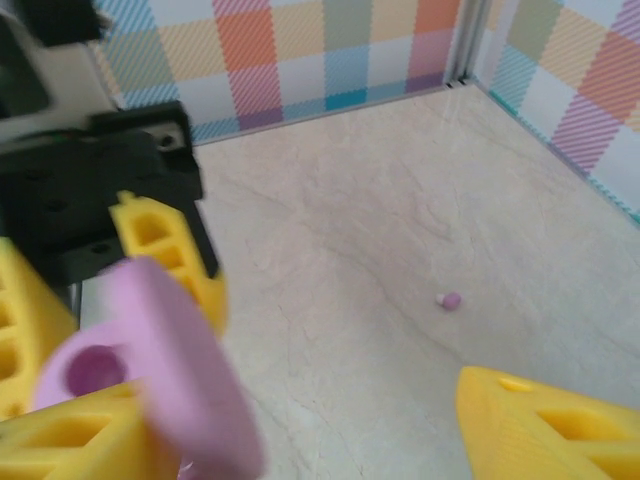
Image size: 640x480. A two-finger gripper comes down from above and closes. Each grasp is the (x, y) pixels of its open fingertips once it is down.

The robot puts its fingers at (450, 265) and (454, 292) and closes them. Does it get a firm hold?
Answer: No

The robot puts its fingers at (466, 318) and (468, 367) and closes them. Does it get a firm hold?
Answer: No

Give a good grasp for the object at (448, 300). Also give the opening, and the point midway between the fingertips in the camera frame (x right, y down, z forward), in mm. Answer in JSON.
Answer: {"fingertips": [[448, 289], [448, 316]], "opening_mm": 36, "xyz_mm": [153, 71, 451]}

